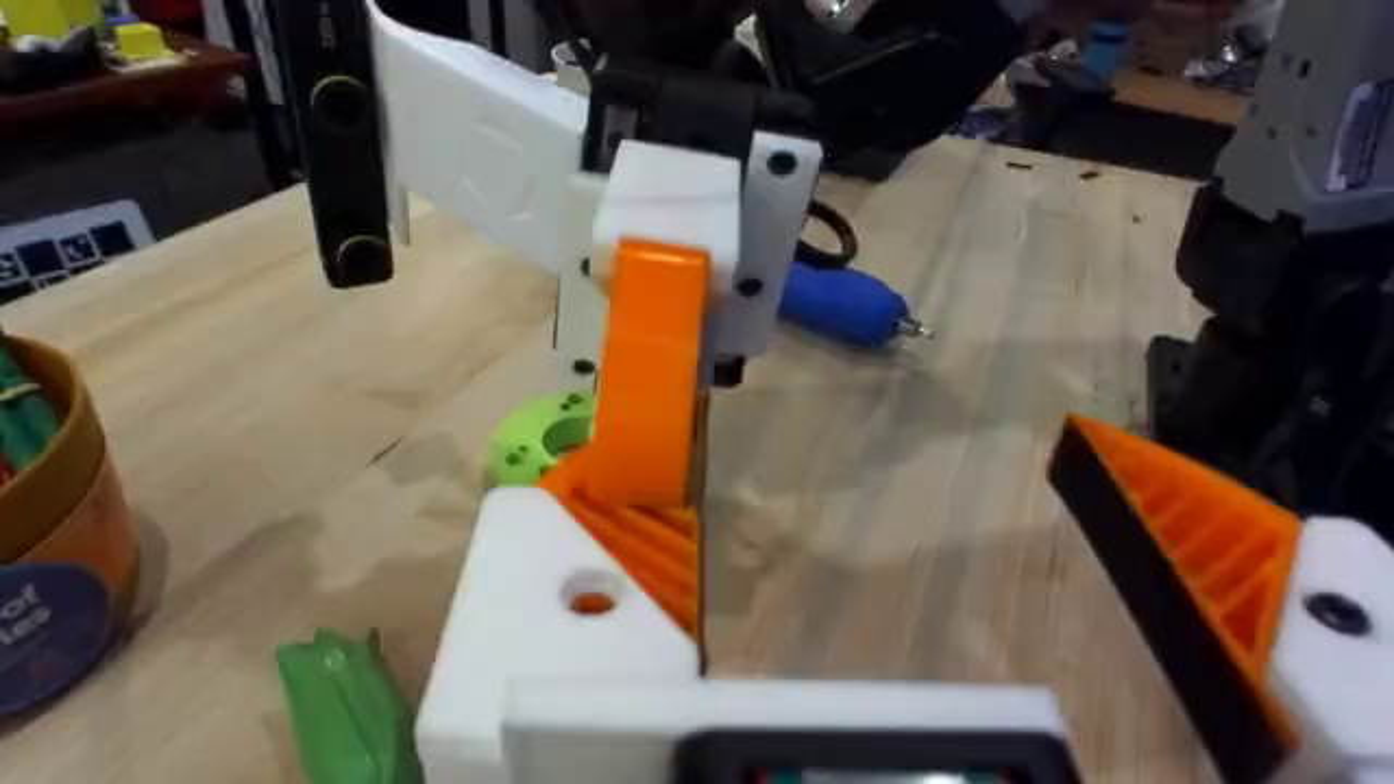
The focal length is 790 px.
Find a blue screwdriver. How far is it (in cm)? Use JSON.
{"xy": [839, 303], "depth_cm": 51.7}
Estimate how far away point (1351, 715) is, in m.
0.105
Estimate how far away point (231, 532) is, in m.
0.377
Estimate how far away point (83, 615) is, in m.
0.297
